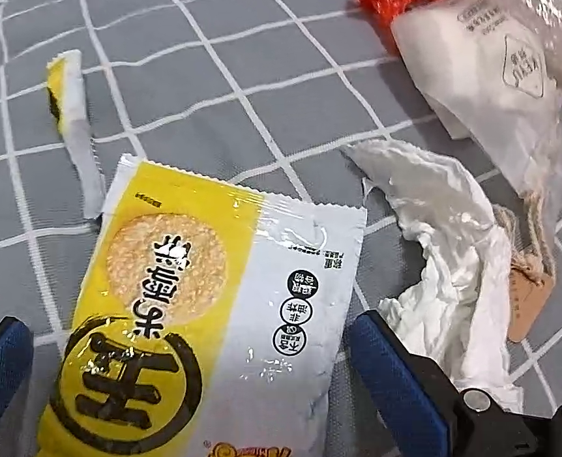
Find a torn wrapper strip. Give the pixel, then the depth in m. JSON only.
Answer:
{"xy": [73, 117], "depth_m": 0.133}

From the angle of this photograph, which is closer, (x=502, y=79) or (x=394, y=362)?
(x=394, y=362)

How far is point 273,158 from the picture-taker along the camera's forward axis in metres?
0.152

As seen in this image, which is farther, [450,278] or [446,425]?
[450,278]

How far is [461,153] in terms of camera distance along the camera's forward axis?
166 mm

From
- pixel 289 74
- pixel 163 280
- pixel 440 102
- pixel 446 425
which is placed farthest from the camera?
pixel 289 74

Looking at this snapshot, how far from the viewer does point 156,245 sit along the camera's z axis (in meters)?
0.123

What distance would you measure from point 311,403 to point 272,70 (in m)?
0.136

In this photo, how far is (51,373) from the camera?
100 millimetres

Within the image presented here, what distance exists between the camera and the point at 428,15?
153 mm

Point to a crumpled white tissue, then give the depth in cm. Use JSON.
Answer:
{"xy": [448, 267], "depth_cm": 11.3}

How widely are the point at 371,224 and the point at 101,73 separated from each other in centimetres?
13.0

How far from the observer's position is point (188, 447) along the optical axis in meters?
0.094

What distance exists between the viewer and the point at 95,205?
0.425 feet

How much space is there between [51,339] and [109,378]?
25 millimetres

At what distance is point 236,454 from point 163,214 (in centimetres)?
7.9

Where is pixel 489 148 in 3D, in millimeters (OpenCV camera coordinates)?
(85, -29, 142)

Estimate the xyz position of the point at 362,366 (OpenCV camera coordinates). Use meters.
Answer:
(0.025, 0.039, 0.109)

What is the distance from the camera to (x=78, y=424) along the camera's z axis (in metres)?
0.087
